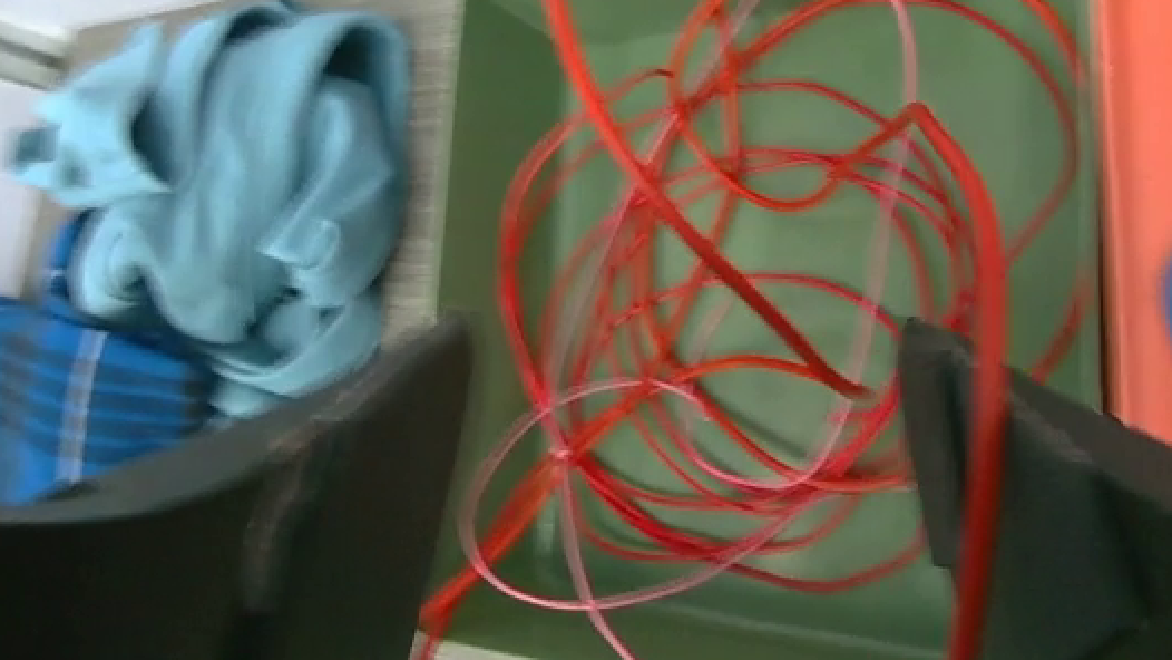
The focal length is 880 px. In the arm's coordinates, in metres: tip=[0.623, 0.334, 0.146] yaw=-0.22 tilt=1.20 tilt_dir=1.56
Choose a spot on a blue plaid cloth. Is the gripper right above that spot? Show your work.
Blue plaid cloth: at (85, 398)
Where the gripper would land: (883, 402)
Offset right in the picture ≈ -0.287 m
Offset up in the picture ≈ 0.009 m
Picture right, in the arm's axes = (cos(yaw), sin(yaw)) = (cos(-0.22), sin(-0.22)) = (0.976, -0.218)
Picture up, in the arm's axes = (-sin(yaw), cos(yaw)) = (0.218, 0.976)
Move = offset right × picture right + offset up × picture up = -0.287 × (0.976, -0.218) + 0.009 × (0.218, 0.976) = (-0.278, 0.071) m
Goal = tip + move = (0.623, 0.334) + (-0.278, 0.071) = (0.345, 0.405) m
Distance to move = √((-0.278)² + 0.071²) = 0.287 m
Lined up (within 0.02 m)? 0.287 ≥ 0.02, so no
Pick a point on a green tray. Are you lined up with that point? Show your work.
Green tray: at (852, 656)
Where the gripper would land: (883, 402)
Offset right in the picture ≈ -0.012 m
Offset up in the picture ≈ -0.065 m
Picture right, in the arm's axes = (cos(yaw), sin(yaw)) = (cos(-0.22), sin(-0.22)) = (0.976, -0.218)
Picture up, in the arm's axes = (-sin(yaw), cos(yaw)) = (0.218, 0.976)
Move = offset right × picture right + offset up × picture up = -0.012 × (0.976, -0.218) + (-0.065) × (0.218, 0.976) = (-0.026, -0.061) m
Goal = tip + move = (0.623, 0.334) + (-0.026, -0.061) = (0.597, 0.273) m
Distance to move = √((-0.026)² + (-0.061)²) = 0.066 m
Lined up (within 0.02 m)? 0.066 ≥ 0.02, so no
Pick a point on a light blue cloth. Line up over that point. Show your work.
Light blue cloth: at (235, 152)
Where the gripper would land: (883, 402)
Offset right in the picture ≈ -0.220 m
Offset up in the picture ≈ 0.095 m
Picture right, in the arm's axes = (cos(yaw), sin(yaw)) = (cos(-0.22), sin(-0.22)) = (0.976, -0.218)
Picture up, in the arm's axes = (-sin(yaw), cos(yaw)) = (0.218, 0.976)
Move = offset right × picture right + offset up × picture up = -0.220 × (0.976, -0.218) + 0.095 × (0.218, 0.976) = (-0.194, 0.141) m
Goal = tip + move = (0.623, 0.334) + (-0.194, 0.141) = (0.429, 0.475) m
Distance to move = √((-0.194)² + 0.141²) = 0.240 m
Lined up before the move (within 0.02 m)? 0.240 ≥ 0.02, so no
